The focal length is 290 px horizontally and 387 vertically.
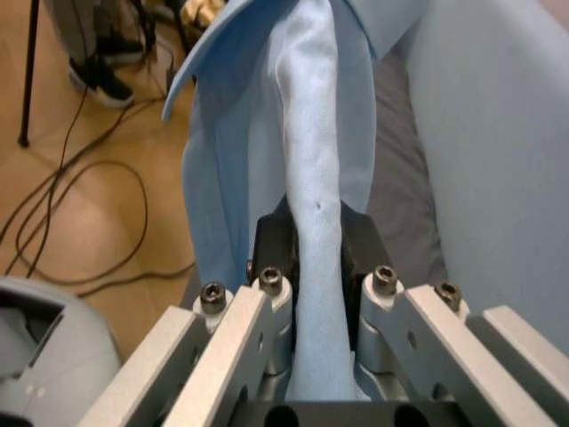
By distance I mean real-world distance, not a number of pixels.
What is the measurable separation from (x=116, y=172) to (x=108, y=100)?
338 millimetres

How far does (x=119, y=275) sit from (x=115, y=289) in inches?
1.58

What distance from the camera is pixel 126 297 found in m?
0.956

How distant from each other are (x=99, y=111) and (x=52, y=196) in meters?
0.395

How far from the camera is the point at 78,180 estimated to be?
3.778 feet

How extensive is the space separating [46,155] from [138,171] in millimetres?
372

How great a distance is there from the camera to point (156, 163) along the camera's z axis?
124.4 cm

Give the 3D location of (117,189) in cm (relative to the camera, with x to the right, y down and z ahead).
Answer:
(-65.3, -8.1, 115.5)

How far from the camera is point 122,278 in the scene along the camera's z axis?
3.230 feet

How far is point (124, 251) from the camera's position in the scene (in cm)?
103.3

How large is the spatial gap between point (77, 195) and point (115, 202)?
146 mm

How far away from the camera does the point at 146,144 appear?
1.284 m

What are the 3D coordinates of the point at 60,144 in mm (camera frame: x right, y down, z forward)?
(-936, -229, 1221)

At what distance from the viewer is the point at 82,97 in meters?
1.369

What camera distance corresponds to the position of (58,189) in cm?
111.8

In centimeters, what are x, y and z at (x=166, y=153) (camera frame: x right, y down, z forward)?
(-50.4, -20.8, 127.8)

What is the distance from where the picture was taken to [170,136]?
4.362 ft

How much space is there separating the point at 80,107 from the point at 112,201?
488 mm
